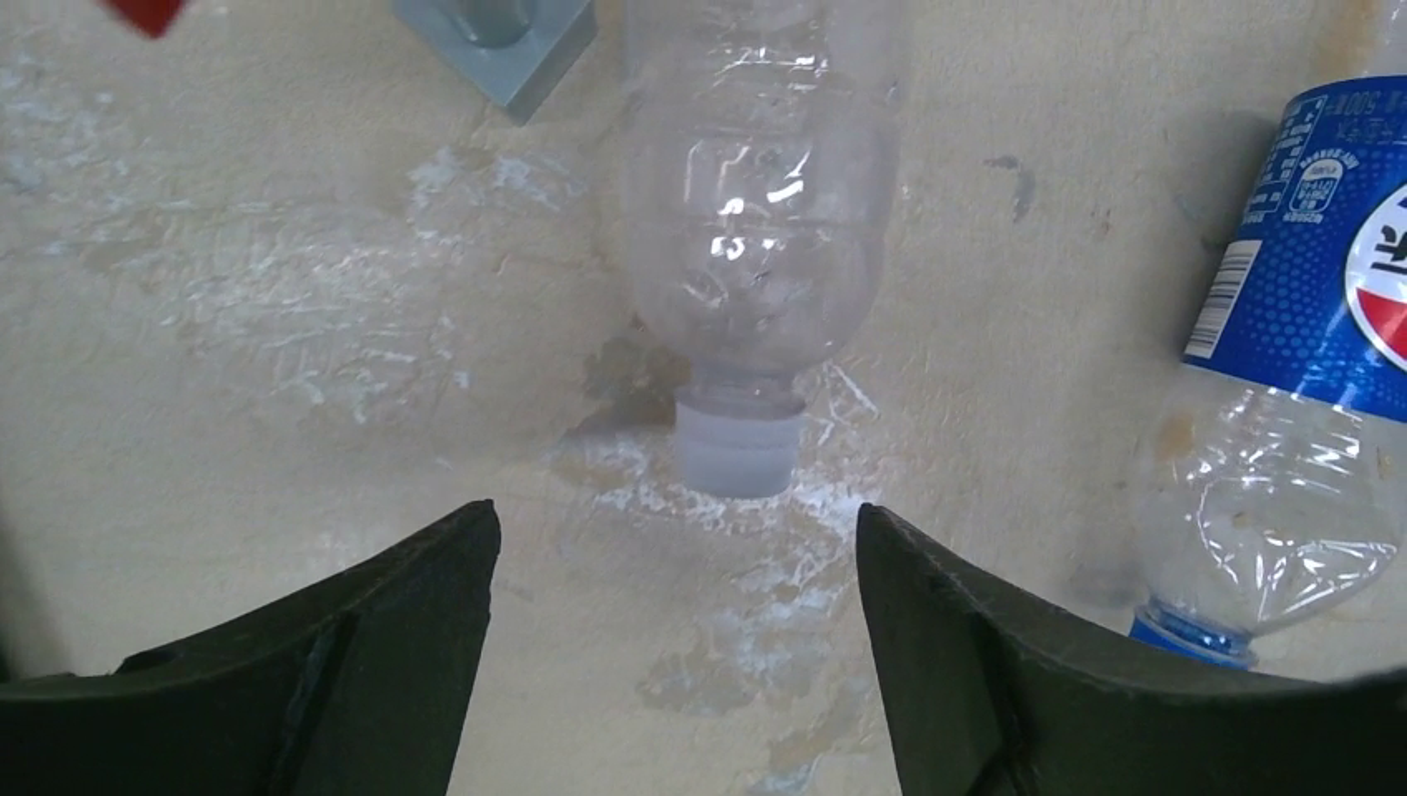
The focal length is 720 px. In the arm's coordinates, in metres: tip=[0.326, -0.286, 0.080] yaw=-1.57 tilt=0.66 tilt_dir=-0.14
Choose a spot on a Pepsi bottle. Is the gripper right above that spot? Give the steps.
Pepsi bottle: pixel (1311, 330)
Spot straight below the gripper: (660, 444)
Gap right in the image ~ 0.158 m
Gap up in the image ~ 0.039 m
Image right, in the arm's axes = (cos(yaw), sin(yaw)) = (cos(-1.57), sin(-1.57)) = (0.001, -1.000)
Image up, in the arm's axes = (-sin(yaw), cos(yaw)) = (1.000, 0.001)
Move = gap right * image right + gap up * image up = 0.158 * (0.001, -1.000) + 0.039 * (1.000, 0.001) = (0.039, -0.158) m
New position = tip + move = (0.326, -0.286) + (0.039, -0.158) = (0.365, -0.444) m
Distance to move = sqrt(0.039**2 + (-0.158)**2) = 0.163 m
Lined up (within 0.02 m)? 0.163 >= 0.02, so no
